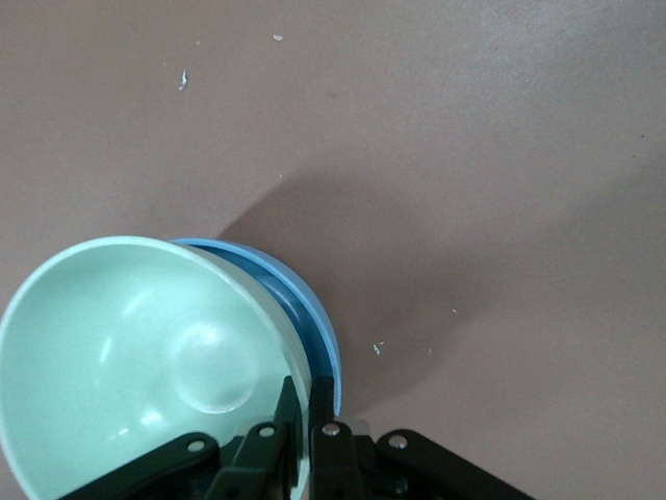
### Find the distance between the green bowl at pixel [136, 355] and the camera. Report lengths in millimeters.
That's 185 mm.

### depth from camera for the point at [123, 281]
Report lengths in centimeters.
Estimated at 16.7 cm.

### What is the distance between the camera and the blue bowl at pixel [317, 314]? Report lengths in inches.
Depth: 7.0 in.

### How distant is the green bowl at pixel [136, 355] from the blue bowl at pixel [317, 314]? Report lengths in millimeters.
Close to 87 mm.

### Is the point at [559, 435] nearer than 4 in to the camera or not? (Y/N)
N

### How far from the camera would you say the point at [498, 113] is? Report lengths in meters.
Looks like 0.187 m.

